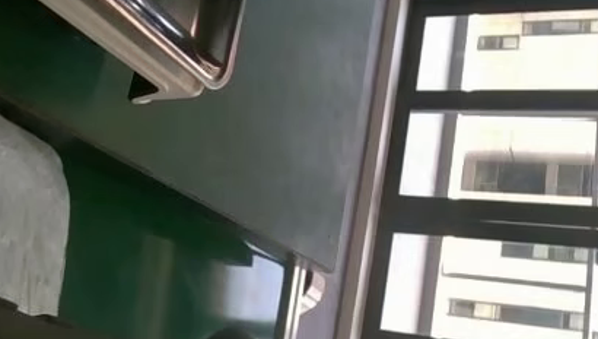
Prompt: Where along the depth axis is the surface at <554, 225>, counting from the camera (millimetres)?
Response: 2677 mm

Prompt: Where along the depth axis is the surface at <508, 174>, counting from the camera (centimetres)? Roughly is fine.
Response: 286 cm

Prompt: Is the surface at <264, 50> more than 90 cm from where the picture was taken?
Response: no

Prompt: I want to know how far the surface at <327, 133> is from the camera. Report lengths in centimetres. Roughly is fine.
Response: 68 cm

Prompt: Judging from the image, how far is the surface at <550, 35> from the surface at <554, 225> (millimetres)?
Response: 944 mm

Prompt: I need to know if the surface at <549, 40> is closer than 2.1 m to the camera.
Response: no

